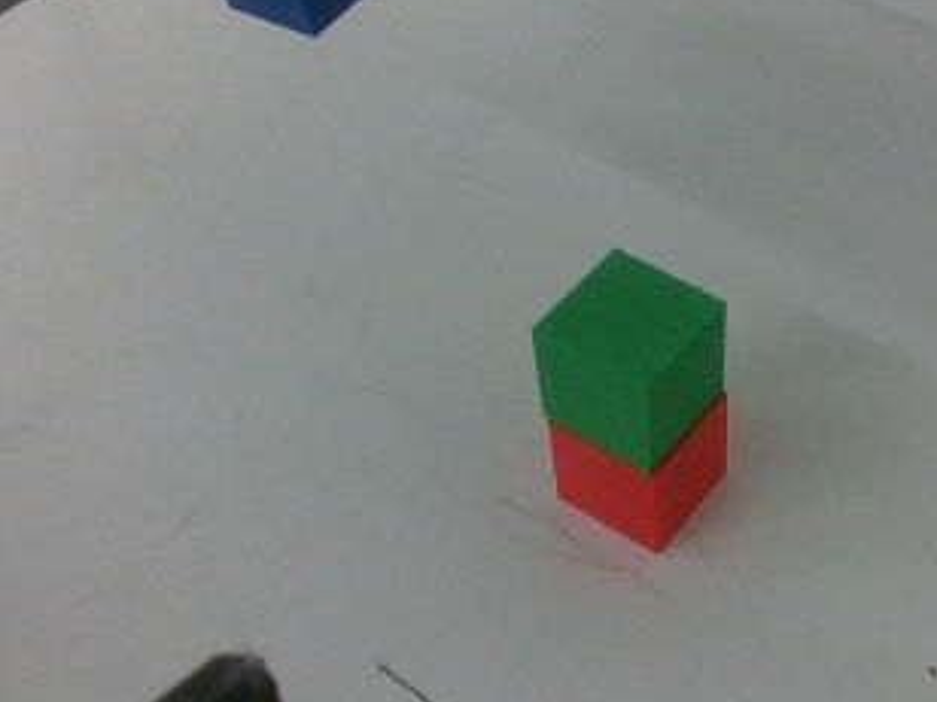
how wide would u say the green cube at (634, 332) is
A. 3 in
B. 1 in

A

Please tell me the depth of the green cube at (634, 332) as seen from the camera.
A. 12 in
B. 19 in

B

